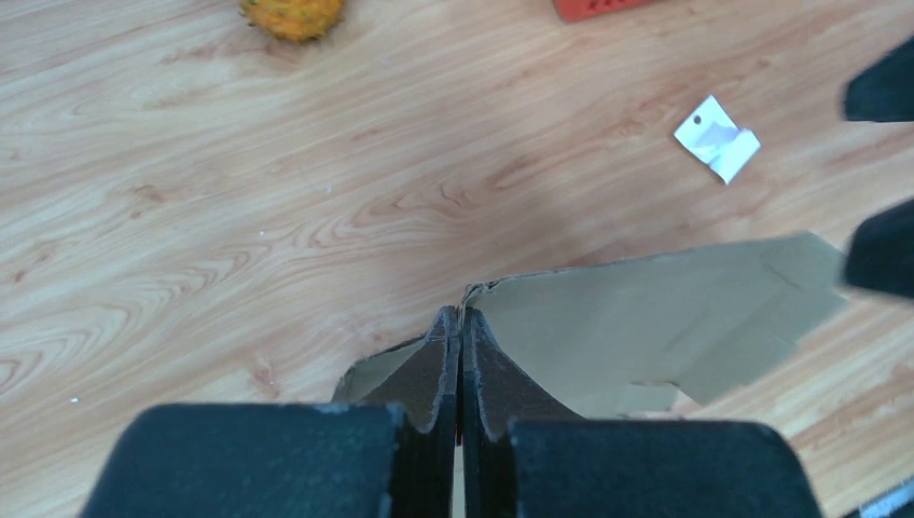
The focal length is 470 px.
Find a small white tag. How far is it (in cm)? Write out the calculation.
Location: (724, 145)
Opposite edges: (690, 114), (744, 164)
Apparent size = √((744 - 690)² + (164 - 114)²) = 74 px
Physical size ≈ 6.4 cm
Distance from the camera = focal length · physical size / apparent size = 470 · 6.4 / 74 = 40.6 cm
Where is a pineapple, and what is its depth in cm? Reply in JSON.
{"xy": [293, 27], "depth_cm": 36.5}
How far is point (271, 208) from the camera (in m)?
0.380
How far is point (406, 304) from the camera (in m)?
0.374
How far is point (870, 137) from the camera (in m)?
0.425
